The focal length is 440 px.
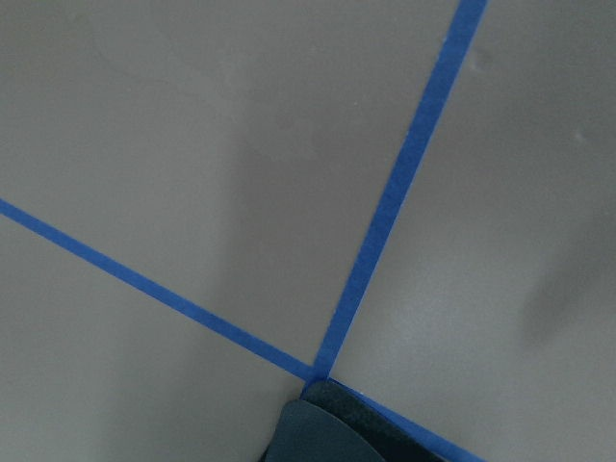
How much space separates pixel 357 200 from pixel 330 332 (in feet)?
0.234

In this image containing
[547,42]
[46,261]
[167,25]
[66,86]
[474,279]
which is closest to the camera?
[547,42]

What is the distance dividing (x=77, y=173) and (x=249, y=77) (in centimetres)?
12.7

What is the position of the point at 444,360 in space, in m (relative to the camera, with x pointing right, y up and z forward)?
(0.066, -0.063, 0.215)

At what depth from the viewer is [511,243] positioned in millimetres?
193

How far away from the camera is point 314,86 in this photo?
20.5 centimetres

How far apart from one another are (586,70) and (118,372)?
0.991ft

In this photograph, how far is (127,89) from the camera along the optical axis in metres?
0.240

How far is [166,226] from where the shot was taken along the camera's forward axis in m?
0.251

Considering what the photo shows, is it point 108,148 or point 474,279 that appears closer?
point 474,279

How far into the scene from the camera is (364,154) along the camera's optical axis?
0.205 m

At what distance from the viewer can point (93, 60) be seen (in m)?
0.243

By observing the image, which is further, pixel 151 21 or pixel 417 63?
pixel 151 21

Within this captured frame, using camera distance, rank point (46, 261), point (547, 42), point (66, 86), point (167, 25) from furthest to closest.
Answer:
1. point (46, 261)
2. point (66, 86)
3. point (167, 25)
4. point (547, 42)

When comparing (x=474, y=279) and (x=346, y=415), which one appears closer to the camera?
(x=474, y=279)

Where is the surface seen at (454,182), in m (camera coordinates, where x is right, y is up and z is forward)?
(0.064, 0.021, 0.194)

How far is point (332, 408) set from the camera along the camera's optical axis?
23.8 cm

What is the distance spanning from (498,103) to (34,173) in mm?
267

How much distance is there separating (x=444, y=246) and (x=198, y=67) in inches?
5.84

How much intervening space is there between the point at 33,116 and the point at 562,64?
0.921 feet

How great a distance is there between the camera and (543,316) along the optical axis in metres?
0.195

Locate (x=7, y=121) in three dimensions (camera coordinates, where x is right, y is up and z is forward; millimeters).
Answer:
(-187, 67, 274)

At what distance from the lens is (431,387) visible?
0.220m
